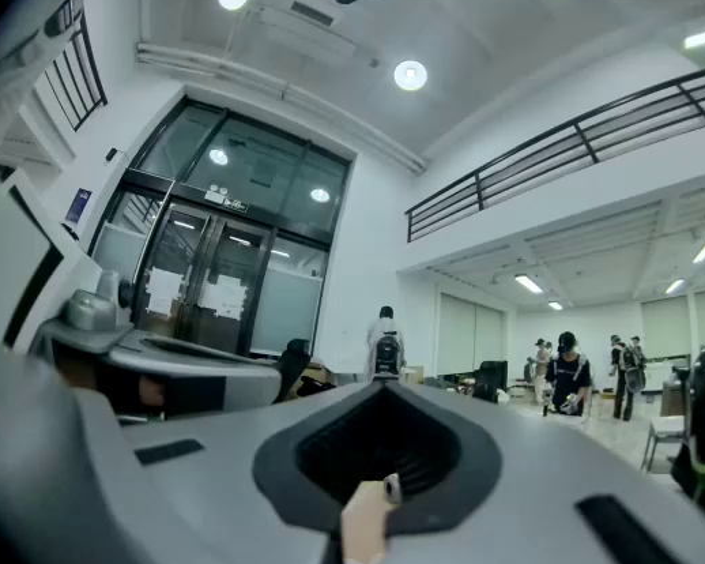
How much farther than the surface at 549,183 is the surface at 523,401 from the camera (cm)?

210

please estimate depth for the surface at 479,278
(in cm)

387

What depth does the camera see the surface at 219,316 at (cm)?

258

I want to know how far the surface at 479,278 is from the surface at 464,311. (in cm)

103

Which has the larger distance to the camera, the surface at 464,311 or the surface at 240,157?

surface at 464,311

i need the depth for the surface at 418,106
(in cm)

272

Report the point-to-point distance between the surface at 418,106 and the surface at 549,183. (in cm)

254

